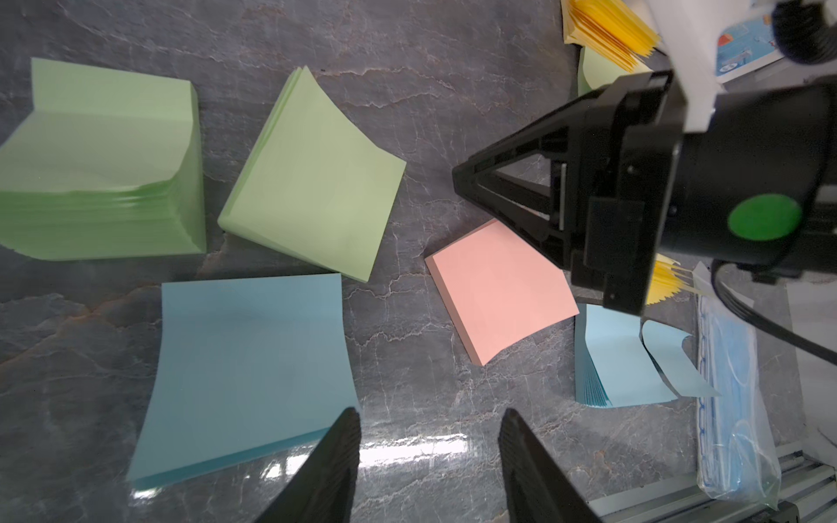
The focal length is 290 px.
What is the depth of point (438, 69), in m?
0.217
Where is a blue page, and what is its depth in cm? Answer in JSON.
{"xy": [254, 356], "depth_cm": 13.0}
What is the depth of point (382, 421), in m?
0.168
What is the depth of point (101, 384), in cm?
11.9
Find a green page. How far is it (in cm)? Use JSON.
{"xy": [312, 197], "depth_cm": 14.6}
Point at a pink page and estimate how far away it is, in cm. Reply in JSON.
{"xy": [504, 289], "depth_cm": 20.4}
